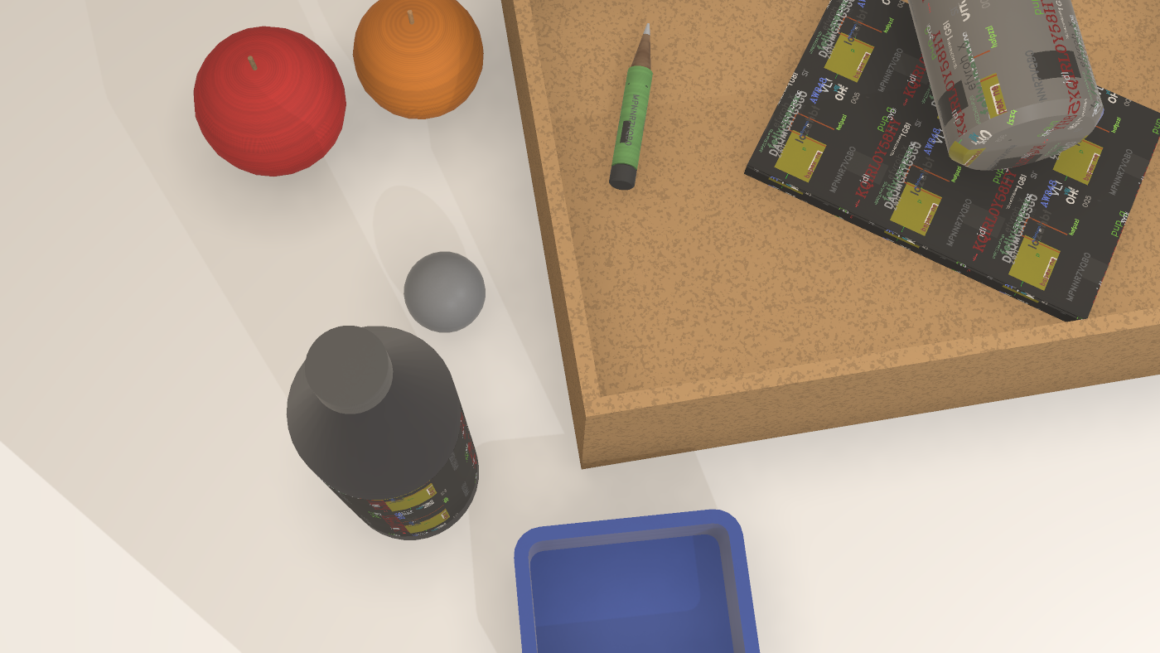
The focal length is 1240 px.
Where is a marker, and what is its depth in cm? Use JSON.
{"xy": [632, 118], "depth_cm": 69.0}
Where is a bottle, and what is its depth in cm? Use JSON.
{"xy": [384, 429], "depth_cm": 47.4}
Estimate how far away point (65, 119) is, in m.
0.704
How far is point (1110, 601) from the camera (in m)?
0.633
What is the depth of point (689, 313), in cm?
67.2
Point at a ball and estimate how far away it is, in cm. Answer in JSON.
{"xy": [444, 292], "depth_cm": 63.3}
